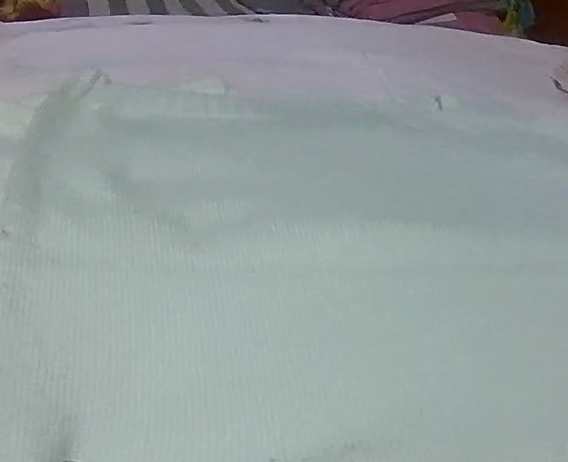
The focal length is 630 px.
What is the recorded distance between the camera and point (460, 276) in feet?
0.823

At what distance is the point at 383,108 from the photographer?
0.391m

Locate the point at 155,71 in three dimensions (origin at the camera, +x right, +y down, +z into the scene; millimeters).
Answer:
(-82, -106, 398)

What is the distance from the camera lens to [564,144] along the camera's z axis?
1.316ft

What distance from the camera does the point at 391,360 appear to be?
20.4 cm

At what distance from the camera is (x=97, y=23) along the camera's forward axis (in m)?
0.514

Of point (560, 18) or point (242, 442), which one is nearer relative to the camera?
point (242, 442)

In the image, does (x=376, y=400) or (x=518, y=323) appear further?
(x=518, y=323)

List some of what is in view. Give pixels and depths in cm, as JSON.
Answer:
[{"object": "white garment", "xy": [339, 300], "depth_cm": 22.7}]

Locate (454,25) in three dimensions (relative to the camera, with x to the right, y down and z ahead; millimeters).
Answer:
(411, -497, 1402)

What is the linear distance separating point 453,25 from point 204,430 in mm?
1417

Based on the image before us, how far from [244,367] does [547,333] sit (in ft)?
0.408

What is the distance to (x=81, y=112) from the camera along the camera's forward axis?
0.328 m

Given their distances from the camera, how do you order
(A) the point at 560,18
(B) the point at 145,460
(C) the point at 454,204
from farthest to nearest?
(A) the point at 560,18 → (C) the point at 454,204 → (B) the point at 145,460

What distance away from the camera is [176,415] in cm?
17.2

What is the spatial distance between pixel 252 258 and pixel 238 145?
9.7cm

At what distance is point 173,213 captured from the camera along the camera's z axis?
0.845 ft

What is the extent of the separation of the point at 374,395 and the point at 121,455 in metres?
0.080
